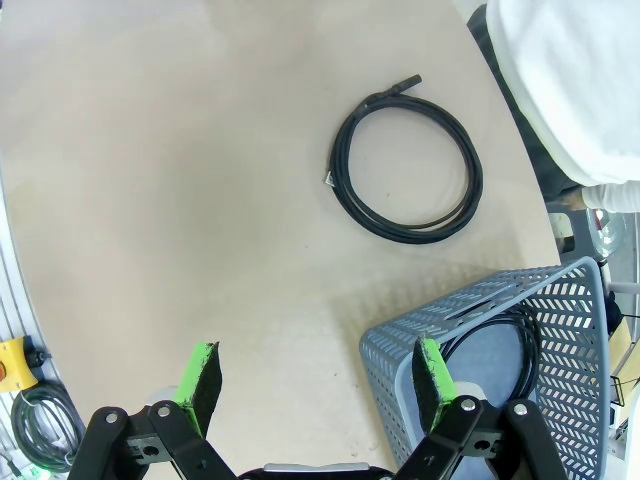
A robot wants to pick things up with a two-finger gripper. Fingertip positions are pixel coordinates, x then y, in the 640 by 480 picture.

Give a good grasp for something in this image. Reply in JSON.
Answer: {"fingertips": [[434, 206], [453, 243]]}

